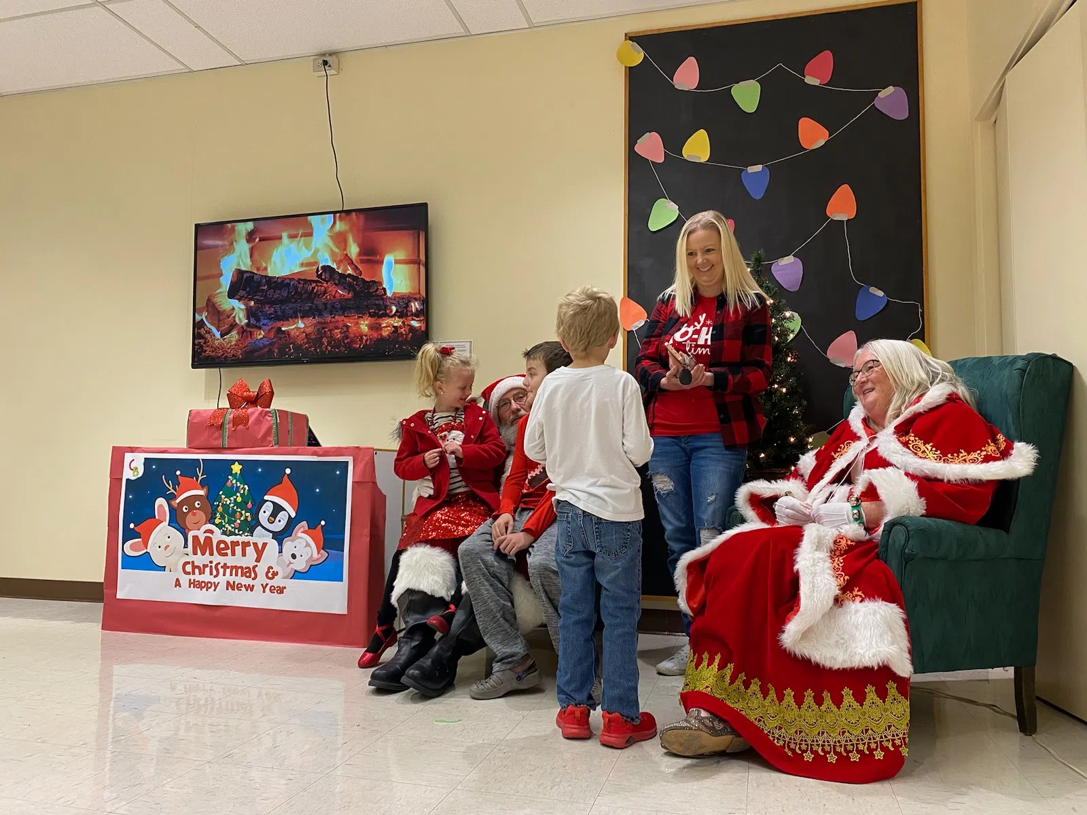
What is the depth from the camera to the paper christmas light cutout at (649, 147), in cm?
367.6
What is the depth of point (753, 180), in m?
3.527
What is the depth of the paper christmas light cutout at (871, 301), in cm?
336.5
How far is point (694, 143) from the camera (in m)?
3.615
